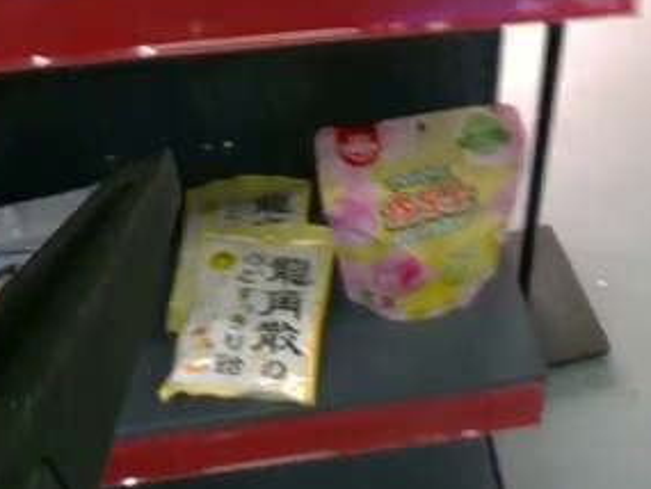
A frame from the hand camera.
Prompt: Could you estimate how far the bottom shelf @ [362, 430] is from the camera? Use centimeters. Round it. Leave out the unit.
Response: 67

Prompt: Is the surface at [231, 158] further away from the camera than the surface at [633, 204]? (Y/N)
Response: N

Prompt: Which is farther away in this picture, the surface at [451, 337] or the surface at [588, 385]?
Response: surface at [588, 385]

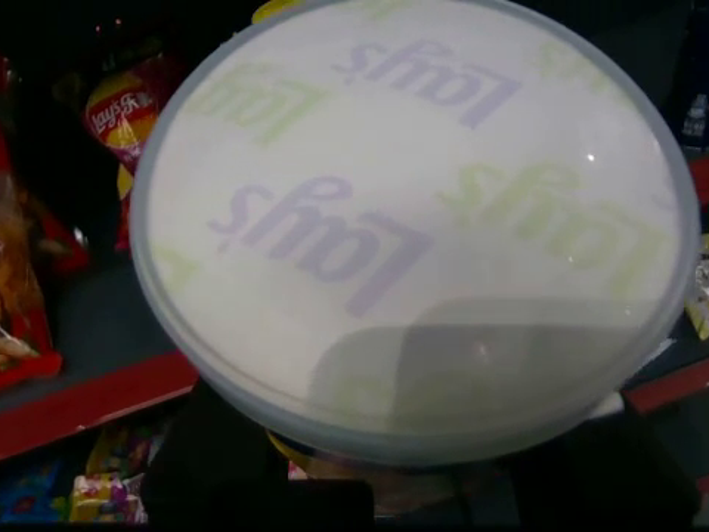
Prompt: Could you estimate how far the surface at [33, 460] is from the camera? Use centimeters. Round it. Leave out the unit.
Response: 83

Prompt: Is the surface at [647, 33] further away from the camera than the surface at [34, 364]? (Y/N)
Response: Y

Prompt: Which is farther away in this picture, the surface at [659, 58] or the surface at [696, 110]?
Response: surface at [659, 58]

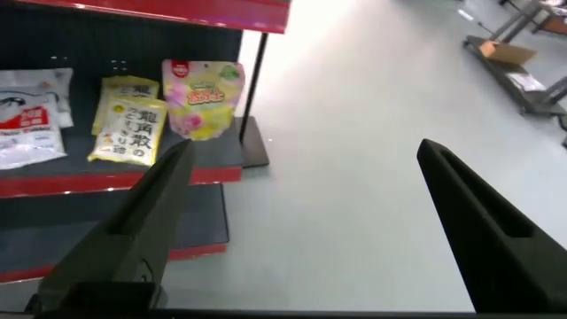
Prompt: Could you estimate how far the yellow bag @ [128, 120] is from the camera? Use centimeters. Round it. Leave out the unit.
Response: 68

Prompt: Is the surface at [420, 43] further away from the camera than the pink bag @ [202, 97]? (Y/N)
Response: Y

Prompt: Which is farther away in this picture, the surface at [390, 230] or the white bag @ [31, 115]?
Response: surface at [390, 230]

